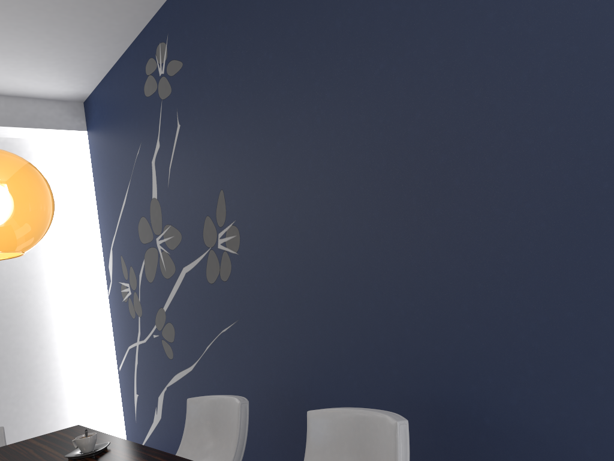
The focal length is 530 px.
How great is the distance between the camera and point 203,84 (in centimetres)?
351

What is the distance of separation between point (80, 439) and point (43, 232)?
106 cm

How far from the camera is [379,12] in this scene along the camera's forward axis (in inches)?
91.2

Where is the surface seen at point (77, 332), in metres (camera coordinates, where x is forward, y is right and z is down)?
(5.21, -2.25, 1.00)

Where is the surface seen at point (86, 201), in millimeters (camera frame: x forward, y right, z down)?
(5494, -2283, -294)

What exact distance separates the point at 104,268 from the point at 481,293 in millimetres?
4430

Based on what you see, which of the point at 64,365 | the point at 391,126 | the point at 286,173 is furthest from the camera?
the point at 64,365

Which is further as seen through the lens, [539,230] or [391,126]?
[391,126]

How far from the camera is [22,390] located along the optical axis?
15.8 feet

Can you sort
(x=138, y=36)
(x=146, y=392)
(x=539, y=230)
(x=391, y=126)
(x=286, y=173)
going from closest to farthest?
(x=539, y=230)
(x=391, y=126)
(x=286, y=173)
(x=138, y=36)
(x=146, y=392)

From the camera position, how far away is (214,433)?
2.82 meters

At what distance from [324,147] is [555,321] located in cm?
134

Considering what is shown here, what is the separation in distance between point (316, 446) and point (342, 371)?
0.56 meters

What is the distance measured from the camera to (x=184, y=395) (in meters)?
4.01

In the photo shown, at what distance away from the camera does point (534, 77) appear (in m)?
1.81

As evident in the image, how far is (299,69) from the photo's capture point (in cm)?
275

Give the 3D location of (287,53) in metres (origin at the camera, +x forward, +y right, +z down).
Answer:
(2.82, -0.10, -0.94)

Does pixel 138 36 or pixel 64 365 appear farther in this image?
pixel 64 365

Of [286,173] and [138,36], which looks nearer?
[286,173]

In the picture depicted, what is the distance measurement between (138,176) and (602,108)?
3.61 meters

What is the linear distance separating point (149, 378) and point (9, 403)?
54.0 inches

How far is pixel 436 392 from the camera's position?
2.21m

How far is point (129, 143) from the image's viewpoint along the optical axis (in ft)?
14.9
